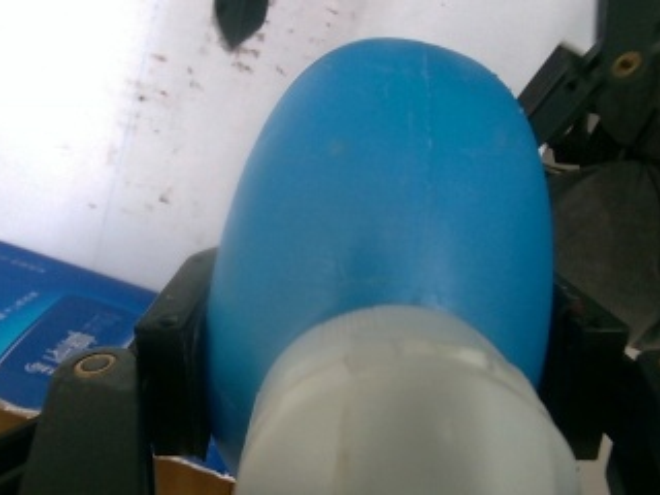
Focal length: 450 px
1. how far away is pixel column 196, row 135 from the camera in this shot
[m] Answer in JSON.
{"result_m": 0.333}
2. How far does pixel column 168, row 118 lie from the point of view of this shot? [m] Answer in JSON.
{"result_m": 0.329}
3. Which sits further from the lens, pixel column 576, row 427 or pixel column 349, row 434? Answer in JSON.
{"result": "pixel column 576, row 427"}
4. Pixel column 351, row 201 or pixel column 17, row 229: which one is nearer the camera? Answer in JSON.
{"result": "pixel column 351, row 201"}
5. Give me the direct distance from pixel column 168, row 118 to pixel column 17, row 229. [m] Answer in JSON.
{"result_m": 0.157}
